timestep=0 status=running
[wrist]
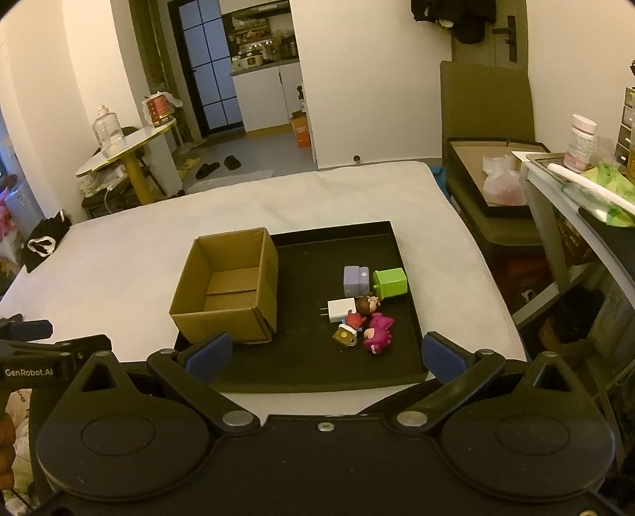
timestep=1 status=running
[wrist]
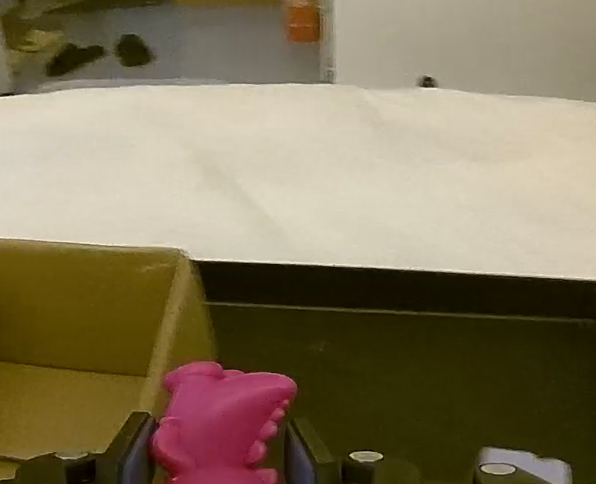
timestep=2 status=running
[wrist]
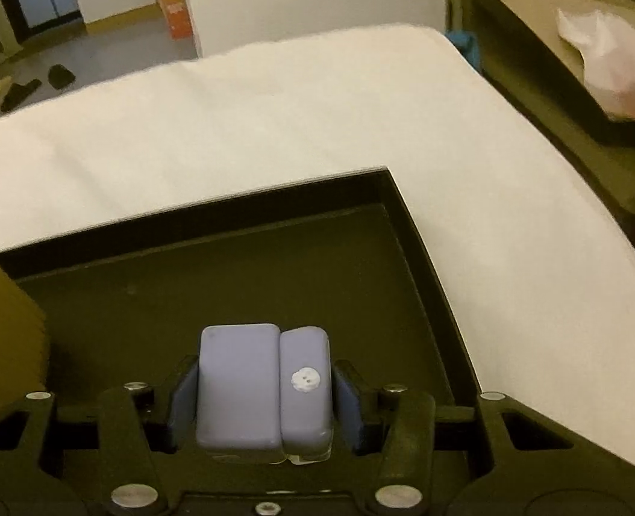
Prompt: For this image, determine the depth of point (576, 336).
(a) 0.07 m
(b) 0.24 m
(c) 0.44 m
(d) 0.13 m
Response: (b) 0.24 m

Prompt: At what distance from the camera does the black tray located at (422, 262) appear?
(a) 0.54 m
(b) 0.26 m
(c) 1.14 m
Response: (b) 0.26 m

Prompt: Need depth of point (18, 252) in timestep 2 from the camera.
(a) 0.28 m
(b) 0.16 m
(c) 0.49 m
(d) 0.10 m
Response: (a) 0.28 m

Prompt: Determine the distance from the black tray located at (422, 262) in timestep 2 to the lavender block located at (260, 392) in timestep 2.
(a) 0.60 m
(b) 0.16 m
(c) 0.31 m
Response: (b) 0.16 m

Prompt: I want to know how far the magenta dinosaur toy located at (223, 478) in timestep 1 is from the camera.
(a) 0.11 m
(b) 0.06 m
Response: (a) 0.11 m

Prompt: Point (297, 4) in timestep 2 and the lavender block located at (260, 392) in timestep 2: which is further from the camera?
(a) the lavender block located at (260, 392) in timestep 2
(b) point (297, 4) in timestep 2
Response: (b) point (297, 4) in timestep 2

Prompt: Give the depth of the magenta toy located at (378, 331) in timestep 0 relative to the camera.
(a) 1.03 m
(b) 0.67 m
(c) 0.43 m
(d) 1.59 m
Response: (c) 0.43 m

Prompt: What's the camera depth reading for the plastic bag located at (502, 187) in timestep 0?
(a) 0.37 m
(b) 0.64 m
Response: (b) 0.64 m

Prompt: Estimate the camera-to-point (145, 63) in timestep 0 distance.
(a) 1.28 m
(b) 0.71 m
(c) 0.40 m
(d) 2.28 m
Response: (d) 2.28 m

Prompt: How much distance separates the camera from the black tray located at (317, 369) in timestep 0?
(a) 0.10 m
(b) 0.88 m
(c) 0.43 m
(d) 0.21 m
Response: (c) 0.43 m

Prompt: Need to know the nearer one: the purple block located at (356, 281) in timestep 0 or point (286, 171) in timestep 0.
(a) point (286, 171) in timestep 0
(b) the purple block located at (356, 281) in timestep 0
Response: (b) the purple block located at (356, 281) in timestep 0

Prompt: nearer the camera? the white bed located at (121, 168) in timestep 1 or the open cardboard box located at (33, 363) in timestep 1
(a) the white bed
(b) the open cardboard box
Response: (b) the open cardboard box

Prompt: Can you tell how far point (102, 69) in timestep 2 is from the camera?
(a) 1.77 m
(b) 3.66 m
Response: (a) 1.77 m

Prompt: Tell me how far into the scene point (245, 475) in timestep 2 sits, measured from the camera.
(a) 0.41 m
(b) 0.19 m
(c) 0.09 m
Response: (b) 0.19 m

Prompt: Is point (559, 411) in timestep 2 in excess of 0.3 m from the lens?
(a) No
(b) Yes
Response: (a) No

